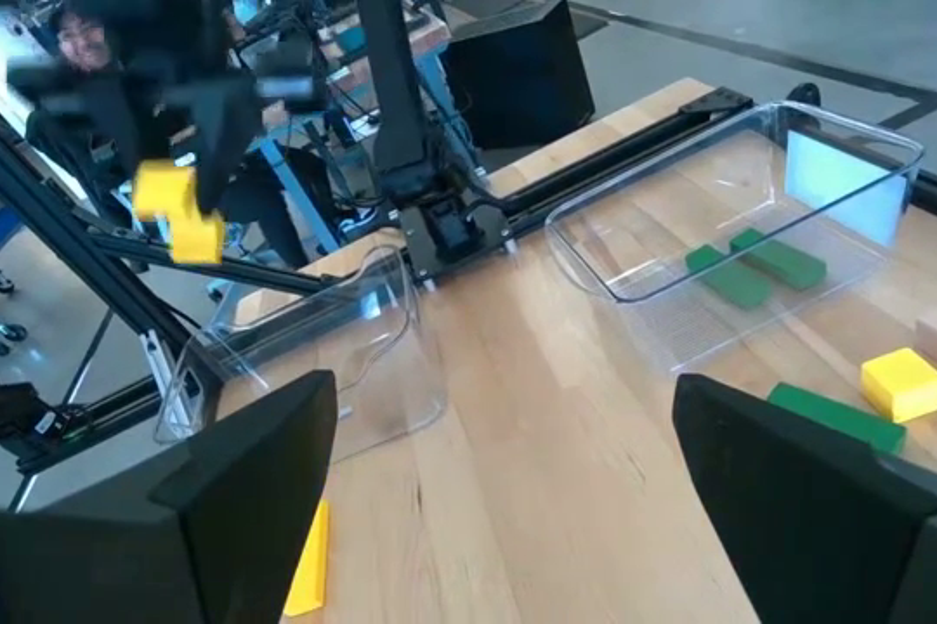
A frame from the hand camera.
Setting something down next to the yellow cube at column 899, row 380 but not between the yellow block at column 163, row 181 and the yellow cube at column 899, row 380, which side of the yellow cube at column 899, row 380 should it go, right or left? right
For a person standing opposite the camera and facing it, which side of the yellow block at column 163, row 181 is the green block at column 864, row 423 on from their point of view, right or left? left
